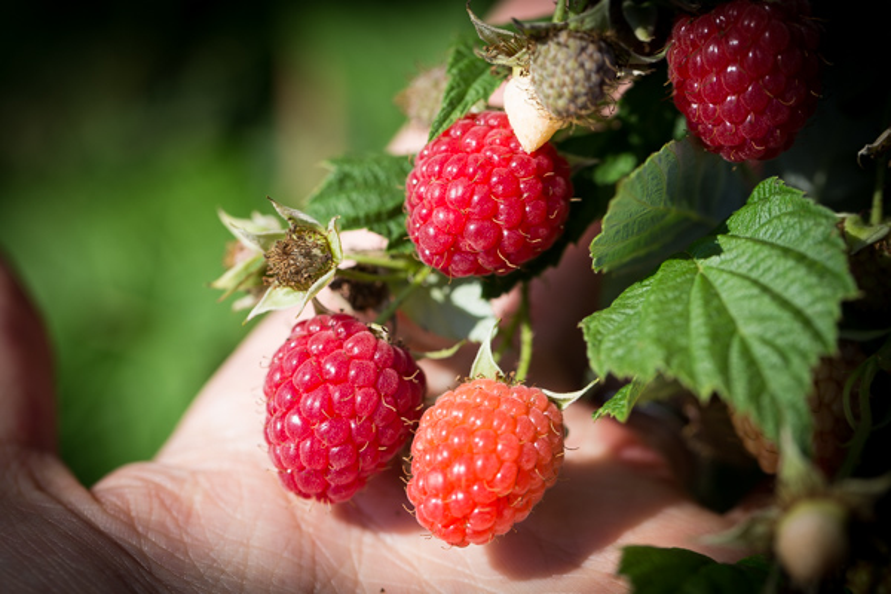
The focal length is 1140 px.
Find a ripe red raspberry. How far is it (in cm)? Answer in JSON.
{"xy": [337, 406], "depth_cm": 14.8}
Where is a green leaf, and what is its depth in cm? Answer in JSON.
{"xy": [737, 312], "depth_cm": 13.2}
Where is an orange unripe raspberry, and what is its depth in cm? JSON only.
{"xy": [483, 459], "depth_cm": 14.1}
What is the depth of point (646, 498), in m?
0.180
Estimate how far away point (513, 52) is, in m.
0.147
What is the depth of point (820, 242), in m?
0.133
